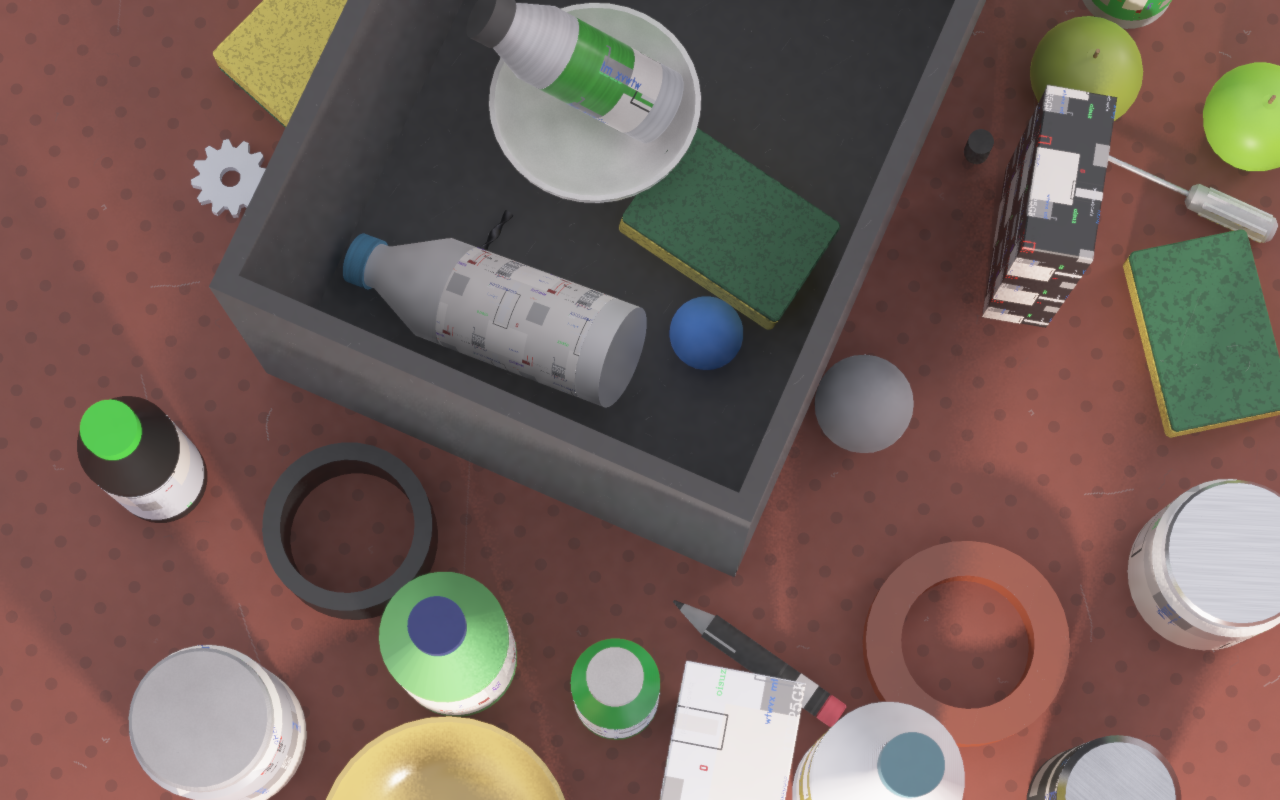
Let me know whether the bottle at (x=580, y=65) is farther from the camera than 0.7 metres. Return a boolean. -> true
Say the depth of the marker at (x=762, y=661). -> ~1.54 metres
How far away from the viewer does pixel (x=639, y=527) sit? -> ~1.53 metres
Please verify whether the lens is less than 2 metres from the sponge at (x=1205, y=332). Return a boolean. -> true
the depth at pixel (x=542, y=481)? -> ~1.52 metres
